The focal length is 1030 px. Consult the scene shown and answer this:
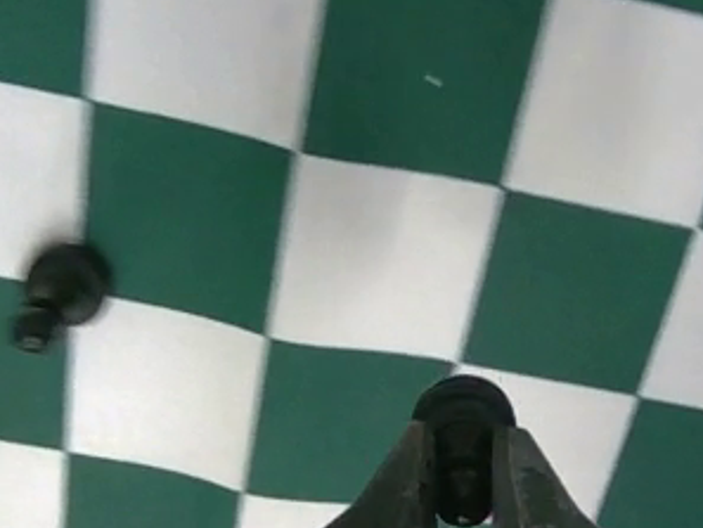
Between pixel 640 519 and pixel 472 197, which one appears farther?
pixel 640 519

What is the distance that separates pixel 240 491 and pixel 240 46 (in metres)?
0.091

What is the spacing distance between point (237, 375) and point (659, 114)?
93 millimetres

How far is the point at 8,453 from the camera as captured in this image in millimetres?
214

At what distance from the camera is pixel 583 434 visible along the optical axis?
8.01 inches

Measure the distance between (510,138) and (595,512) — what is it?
0.278 ft

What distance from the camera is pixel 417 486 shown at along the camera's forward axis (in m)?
0.113

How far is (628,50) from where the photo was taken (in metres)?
0.172

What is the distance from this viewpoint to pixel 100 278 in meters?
0.192

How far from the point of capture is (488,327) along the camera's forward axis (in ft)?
0.639

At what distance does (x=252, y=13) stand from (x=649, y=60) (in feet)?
0.220

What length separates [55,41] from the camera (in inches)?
7.04

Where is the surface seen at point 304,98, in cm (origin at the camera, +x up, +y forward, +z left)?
(2.8, 17.9, 0.7)

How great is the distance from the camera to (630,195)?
182mm

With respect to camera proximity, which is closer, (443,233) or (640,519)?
(443,233)

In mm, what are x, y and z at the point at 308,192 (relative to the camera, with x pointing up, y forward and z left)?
(12, 186, 7)

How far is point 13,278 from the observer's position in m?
0.198

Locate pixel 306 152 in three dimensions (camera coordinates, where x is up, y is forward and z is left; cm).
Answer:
(1.9, 18.3, 0.7)

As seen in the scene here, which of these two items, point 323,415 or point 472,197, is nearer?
point 472,197

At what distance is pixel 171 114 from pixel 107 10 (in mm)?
19
